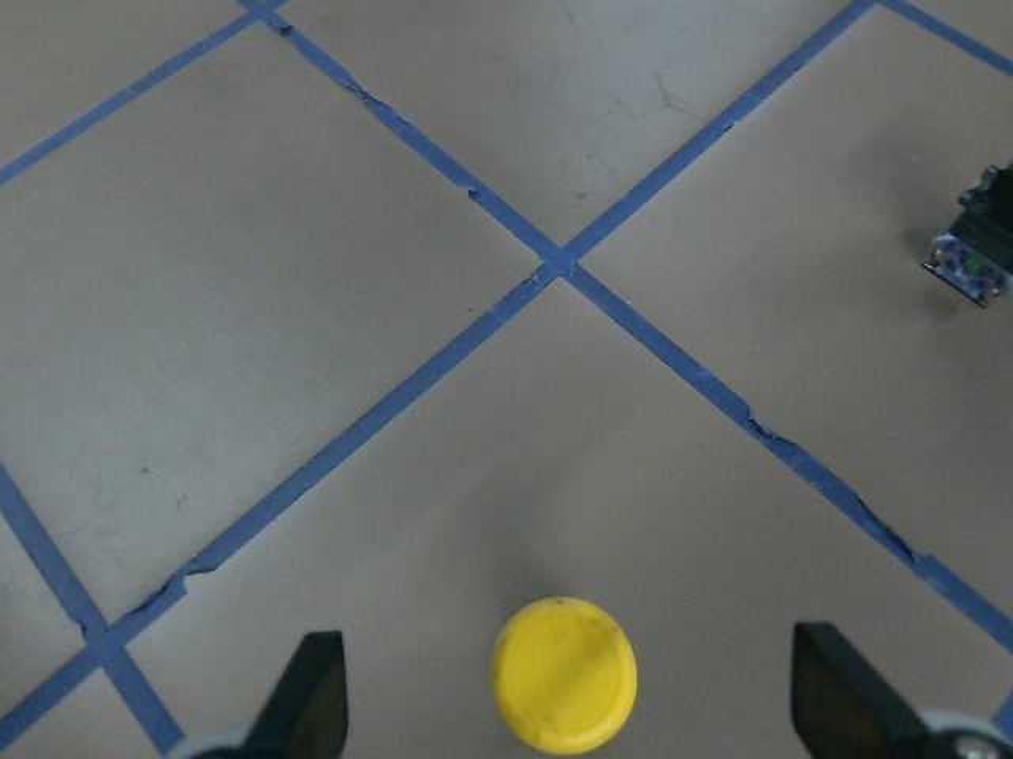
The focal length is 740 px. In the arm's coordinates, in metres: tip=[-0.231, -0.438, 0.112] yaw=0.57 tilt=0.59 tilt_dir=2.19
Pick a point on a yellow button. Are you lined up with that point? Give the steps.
Yellow button: at (564, 664)
Going straight down, the gripper lands at: (561, 664)
Error right in the picture ~ 0.001 m
Error up in the picture ~ 0.000 m
Picture right, in the arm's axes = (cos(yaw), sin(yaw)) = (cos(0.57), sin(0.57)) = (0.842, 0.540)
Picture up, in the arm's axes = (-sin(yaw), cos(yaw)) = (-0.540, 0.842)
Move = error right * picture right + error up * picture up = 0.001 * (0.842, 0.540) + 0.000 * (-0.540, 0.842) = (0.001, 0.001) m
New position = tip + move = (-0.231, -0.438) + (0.001, 0.001) = (-0.230, -0.437) m
Length of the move = sqrt(0.001**2 + 0.001**2) = 0.001 m
Lined up (within 0.02 m)? 0.001 < 0.02, so yes
